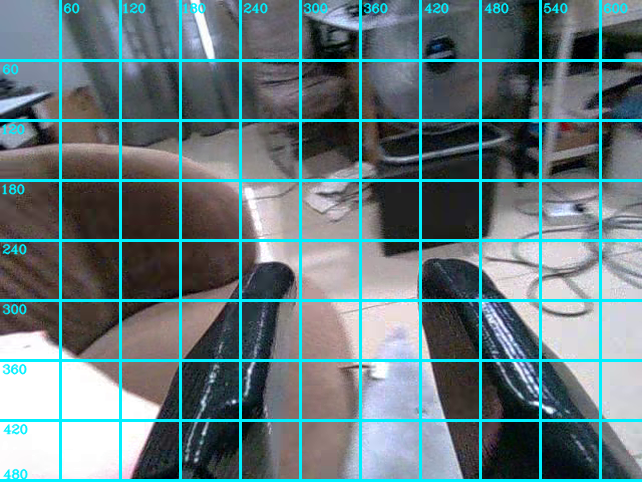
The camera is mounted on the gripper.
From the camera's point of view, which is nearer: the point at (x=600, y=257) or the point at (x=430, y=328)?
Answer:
The point at (x=430, y=328).
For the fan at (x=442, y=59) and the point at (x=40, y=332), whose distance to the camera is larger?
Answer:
The fan at (x=442, y=59).
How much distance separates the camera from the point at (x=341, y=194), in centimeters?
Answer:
168.3 cm.
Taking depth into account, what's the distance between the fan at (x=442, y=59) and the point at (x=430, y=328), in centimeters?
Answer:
120.0 cm.
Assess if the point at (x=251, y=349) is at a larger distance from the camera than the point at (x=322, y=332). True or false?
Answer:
False.
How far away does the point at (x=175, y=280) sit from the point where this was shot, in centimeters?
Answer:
80.2 cm.
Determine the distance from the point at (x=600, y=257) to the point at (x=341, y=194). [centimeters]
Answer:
91.8 cm.
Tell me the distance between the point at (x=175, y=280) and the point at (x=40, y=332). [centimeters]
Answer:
23.1 cm.
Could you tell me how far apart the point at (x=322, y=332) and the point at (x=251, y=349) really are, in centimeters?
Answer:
62.5 cm.
